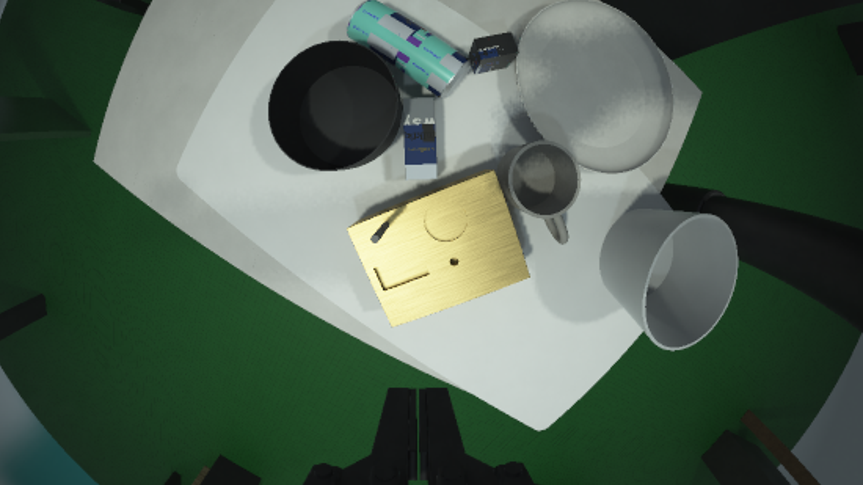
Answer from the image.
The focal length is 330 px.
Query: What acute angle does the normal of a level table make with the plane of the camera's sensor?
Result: roughly 77 deg
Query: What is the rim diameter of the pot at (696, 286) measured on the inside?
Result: roughly 14 cm
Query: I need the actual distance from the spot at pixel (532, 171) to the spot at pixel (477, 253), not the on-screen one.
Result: roughly 12 cm
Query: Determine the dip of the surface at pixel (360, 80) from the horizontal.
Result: roughly 0 deg
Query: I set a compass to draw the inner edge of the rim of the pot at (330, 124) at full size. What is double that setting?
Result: roughly 13 cm
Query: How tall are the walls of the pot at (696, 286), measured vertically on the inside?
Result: roughly 12 cm
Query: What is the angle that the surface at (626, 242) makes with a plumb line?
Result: roughly 6 deg
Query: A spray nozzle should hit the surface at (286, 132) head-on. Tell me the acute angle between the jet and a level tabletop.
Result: roughly 2 deg
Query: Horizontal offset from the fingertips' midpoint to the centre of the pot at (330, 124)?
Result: roughly 17 cm
